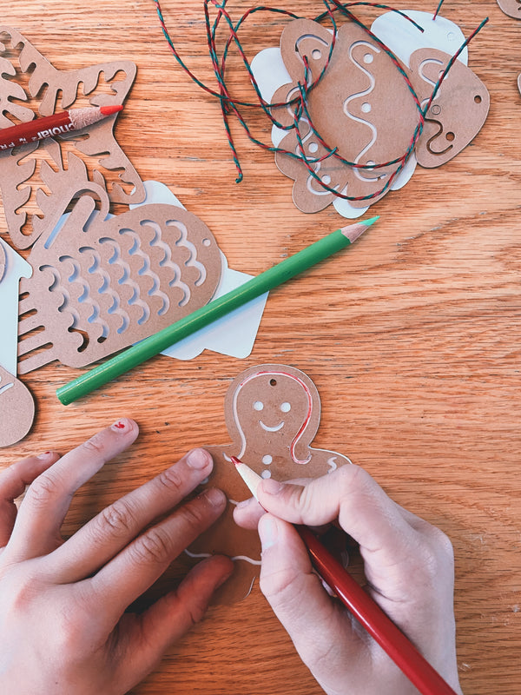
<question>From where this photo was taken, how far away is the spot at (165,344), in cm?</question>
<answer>30.1 centimeters</answer>
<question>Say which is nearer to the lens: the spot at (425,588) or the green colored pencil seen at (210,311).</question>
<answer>the spot at (425,588)</answer>
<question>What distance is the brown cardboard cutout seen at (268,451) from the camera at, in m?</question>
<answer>0.301 meters</answer>
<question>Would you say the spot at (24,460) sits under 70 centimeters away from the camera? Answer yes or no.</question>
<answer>yes</answer>
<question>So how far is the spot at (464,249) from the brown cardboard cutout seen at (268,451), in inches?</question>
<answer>5.3 inches</answer>
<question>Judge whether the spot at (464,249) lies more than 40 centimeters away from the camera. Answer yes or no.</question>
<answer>no</answer>
